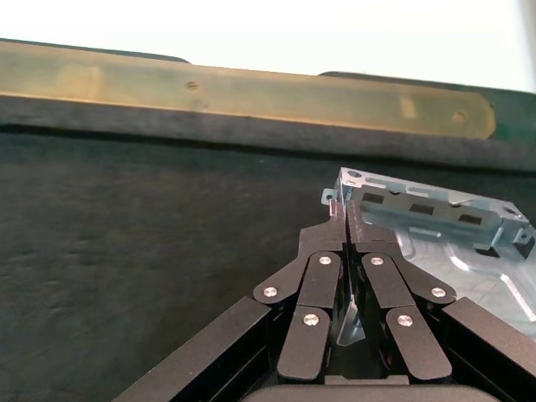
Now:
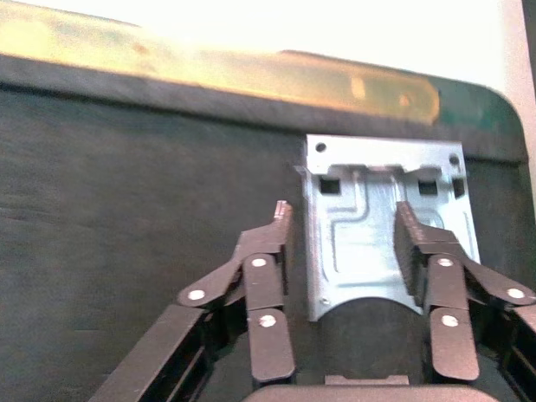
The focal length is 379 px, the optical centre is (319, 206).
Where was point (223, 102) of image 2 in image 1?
[276, 133]
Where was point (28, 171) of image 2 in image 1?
[91, 216]
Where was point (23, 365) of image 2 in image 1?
out of view
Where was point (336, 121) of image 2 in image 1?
[391, 144]
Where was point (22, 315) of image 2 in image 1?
[94, 364]
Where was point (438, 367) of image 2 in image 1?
on the gripper
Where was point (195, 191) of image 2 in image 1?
[254, 225]
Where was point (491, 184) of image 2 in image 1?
out of view
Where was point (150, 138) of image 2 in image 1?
[206, 174]
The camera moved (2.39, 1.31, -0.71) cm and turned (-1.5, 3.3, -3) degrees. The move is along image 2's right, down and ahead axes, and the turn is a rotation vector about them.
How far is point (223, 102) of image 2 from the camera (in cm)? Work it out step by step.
Same point in image 1: (276, 133)
Lens distortion: small
With the camera's turn undone = (276, 133) rotated by (1.5, -3.3, 3) degrees = (258, 119)
Disparity in x = 258 - 223 = 35 px
Pixels from centre = 258 - 319 = -61 px
Depth = (focal length * move right - pixels from centre * move ahead) / disparity = (379 * 2.39 - (-61) * (-0.71)) / 35 = (905.81 - 43.31) / 35 = 862.5 / 35 = 24.6 cm
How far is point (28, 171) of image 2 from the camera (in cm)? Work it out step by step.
Same point in image 1: (91, 216)
Lens distortion: small
With the camera's turn undone = (91, 216) rotated by (1.5, -3.3, 3) degrees = (60, 193)
Disparity in x = 60 - 28 = 32 px
Pixels from centre = 60 - 319 = -259 px
Depth = (focal length * move right - pixels from centre * move ahead) / disparity = (379 * 2.39 - (-259) * (-0.71)) / 32 = (905.81 - 183.89) / 32 = 721.92 / 32 = 22.6 cm
